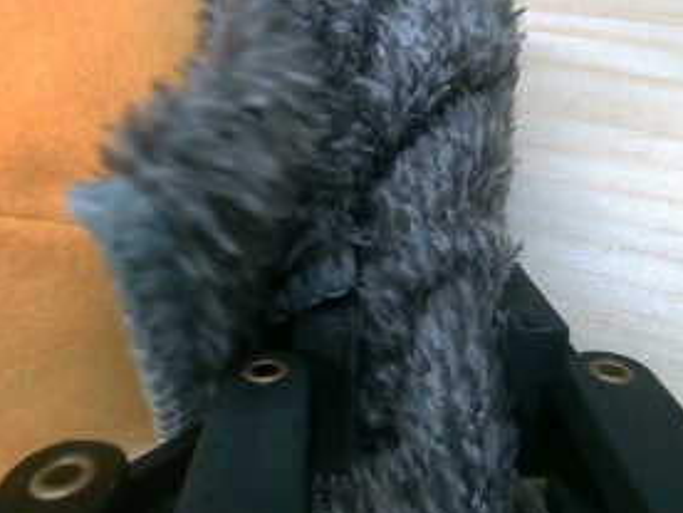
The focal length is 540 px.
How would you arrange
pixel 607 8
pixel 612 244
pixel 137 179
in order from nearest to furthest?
pixel 137 179
pixel 612 244
pixel 607 8

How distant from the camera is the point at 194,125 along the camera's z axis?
2.85 inches

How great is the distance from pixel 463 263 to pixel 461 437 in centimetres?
2.4

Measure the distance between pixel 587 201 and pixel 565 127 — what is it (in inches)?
0.90

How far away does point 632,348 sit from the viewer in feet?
0.39

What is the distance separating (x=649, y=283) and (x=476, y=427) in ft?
0.25

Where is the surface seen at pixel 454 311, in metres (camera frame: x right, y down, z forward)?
(0.016, 0.008, 0.076)

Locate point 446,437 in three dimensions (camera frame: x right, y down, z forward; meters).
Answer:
(0.014, 0.024, 0.071)

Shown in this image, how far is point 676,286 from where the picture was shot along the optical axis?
0.395 feet

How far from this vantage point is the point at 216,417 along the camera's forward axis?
6.3 cm

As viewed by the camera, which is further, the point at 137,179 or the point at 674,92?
the point at 674,92

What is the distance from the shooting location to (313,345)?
0.243 ft

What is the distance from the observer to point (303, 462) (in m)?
0.06

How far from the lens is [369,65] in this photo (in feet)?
0.28

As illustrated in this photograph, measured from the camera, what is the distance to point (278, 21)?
0.08 m

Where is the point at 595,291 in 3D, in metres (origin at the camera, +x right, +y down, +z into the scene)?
(0.060, 0.008, 0.124)

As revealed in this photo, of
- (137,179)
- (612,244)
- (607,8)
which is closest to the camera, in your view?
(137,179)

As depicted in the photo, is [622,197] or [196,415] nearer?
[196,415]

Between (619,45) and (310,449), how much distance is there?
0.476 ft

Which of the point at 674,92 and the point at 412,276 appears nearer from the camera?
the point at 412,276

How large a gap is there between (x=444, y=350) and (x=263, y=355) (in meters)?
0.03

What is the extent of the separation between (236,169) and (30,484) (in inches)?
1.69

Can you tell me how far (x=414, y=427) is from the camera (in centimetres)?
7.3
